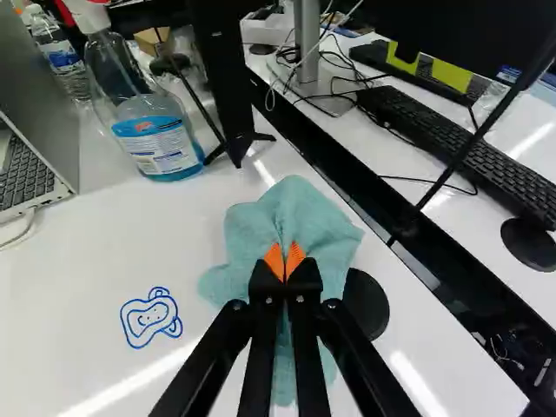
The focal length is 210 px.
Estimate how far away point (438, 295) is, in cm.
28.4
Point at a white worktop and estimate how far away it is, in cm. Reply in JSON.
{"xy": [79, 261], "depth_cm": 29.2}
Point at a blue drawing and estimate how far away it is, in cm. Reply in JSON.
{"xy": [150, 316], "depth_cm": 25.4}
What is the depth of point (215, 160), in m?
0.41
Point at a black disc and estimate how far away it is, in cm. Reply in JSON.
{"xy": [368, 304], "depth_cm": 26.0}
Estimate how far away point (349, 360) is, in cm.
10.0
